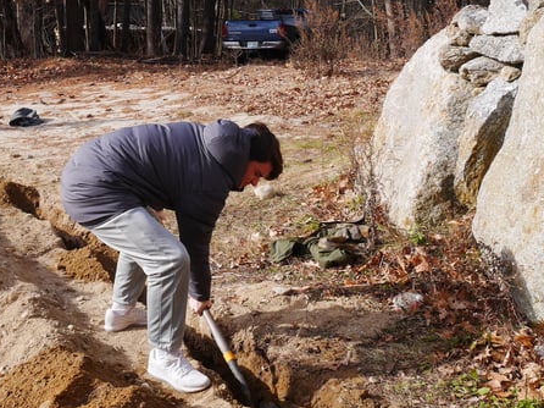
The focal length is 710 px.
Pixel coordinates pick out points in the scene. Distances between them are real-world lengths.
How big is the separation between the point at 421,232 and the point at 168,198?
2.58 m

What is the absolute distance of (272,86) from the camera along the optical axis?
13.3m

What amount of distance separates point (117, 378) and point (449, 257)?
258cm

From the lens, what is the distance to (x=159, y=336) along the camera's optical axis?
4.02 m

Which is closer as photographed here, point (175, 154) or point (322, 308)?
point (175, 154)

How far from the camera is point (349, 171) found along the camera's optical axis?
698cm

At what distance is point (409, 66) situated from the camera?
22.4ft

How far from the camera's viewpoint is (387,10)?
55.5ft

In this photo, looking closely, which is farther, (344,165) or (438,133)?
(344,165)

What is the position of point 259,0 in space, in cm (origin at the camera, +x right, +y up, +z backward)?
(-67, 1029, -3603)

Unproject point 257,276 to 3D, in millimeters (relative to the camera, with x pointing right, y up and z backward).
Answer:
(-116, -584, -5685)

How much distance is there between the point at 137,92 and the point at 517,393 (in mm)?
11469

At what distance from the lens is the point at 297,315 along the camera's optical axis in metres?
5.01

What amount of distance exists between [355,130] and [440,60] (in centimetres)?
130

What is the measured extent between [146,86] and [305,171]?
26.8 ft

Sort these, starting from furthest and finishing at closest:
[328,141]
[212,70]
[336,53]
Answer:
[212,70] > [336,53] > [328,141]

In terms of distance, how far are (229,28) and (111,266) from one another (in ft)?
51.8

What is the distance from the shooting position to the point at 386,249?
5.70 metres

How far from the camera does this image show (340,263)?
5.67m

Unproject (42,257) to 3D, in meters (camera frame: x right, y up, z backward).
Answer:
(-2.01, -0.46, -6.08)

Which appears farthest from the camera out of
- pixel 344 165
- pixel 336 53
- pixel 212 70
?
pixel 212 70

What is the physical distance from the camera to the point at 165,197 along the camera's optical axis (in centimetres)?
395
